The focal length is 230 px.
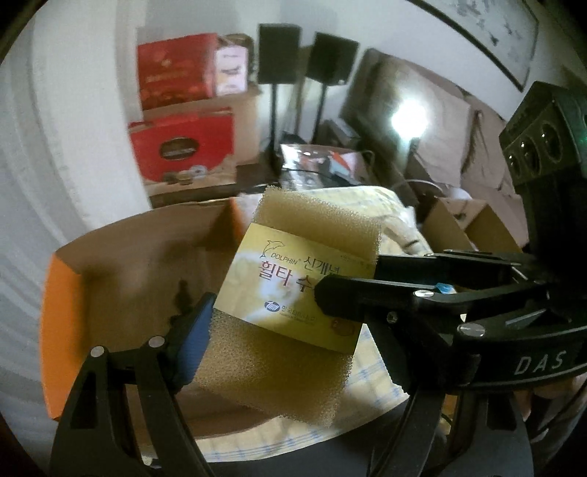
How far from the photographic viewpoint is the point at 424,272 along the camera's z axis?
0.12 m

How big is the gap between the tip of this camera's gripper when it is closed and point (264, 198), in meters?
0.06

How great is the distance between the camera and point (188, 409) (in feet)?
0.61

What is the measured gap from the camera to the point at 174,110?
0.51 meters

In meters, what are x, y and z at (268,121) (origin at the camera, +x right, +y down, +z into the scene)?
(-0.111, -0.553, 0.986)

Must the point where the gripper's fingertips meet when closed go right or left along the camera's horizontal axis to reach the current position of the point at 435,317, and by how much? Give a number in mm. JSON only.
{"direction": "right", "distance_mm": 48}

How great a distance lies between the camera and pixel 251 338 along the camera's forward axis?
0.10 metres

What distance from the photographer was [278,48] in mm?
537

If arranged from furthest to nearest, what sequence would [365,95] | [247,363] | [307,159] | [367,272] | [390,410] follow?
[365,95] → [307,159] → [390,410] → [367,272] → [247,363]

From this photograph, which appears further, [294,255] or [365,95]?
[365,95]

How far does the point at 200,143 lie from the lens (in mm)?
555

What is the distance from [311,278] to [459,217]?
1.959ft

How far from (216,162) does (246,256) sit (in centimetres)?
59.5

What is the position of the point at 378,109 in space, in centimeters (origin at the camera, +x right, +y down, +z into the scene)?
(40.4, -59.3, 88.1)

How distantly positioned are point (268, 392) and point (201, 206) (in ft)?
0.79

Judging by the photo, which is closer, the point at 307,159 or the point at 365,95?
the point at 307,159

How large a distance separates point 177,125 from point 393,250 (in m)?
0.59

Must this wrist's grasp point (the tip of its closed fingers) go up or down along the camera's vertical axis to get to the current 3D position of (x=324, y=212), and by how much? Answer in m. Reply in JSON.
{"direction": "up", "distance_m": 0.049}

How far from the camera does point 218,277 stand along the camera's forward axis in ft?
0.99

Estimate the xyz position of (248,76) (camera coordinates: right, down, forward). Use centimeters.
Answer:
(-13.5, -50.0, 57.2)

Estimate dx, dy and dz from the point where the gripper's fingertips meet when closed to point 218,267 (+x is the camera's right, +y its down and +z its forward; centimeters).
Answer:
(-10.4, 1.0, 18.1)

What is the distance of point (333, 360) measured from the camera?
95 millimetres

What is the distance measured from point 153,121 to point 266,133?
63.5cm

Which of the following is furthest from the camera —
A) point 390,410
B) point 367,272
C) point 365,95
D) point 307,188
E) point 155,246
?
point 365,95

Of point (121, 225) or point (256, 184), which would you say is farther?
point (256, 184)

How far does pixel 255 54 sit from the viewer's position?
0.61m

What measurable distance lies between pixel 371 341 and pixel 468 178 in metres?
1.40
